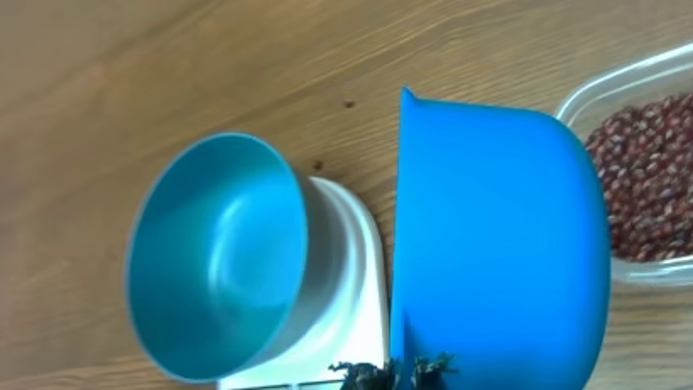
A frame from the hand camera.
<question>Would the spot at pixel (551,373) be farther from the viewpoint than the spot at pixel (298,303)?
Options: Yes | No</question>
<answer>No</answer>
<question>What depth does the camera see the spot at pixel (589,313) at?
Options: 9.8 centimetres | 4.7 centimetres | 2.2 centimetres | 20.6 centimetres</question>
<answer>9.8 centimetres</answer>
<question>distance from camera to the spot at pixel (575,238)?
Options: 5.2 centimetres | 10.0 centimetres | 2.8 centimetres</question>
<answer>10.0 centimetres</answer>
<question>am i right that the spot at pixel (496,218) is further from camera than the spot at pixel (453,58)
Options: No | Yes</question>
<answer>No</answer>
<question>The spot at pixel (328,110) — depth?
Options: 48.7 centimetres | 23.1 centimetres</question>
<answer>48.7 centimetres</answer>
